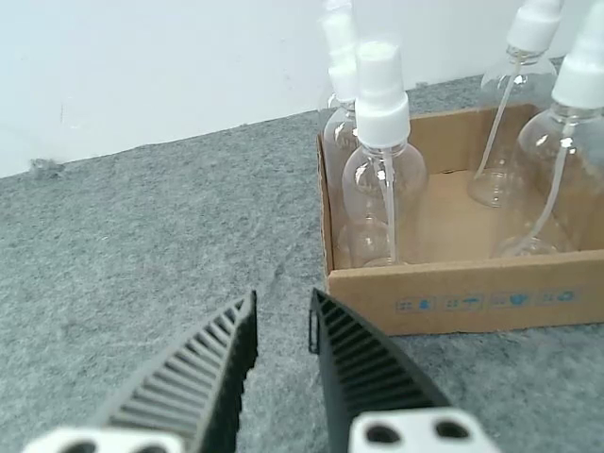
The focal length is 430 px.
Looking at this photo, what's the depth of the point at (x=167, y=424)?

3.1 inches

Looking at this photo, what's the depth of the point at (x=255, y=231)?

14.2 inches

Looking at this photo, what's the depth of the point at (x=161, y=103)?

18.9 inches

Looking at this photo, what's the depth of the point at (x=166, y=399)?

3.3 inches

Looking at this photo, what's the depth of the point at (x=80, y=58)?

17.0 inches

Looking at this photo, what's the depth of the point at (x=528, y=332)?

10.0 inches

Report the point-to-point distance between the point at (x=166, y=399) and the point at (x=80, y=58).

17.7 inches

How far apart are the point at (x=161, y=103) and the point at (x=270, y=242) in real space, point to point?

9.5 inches

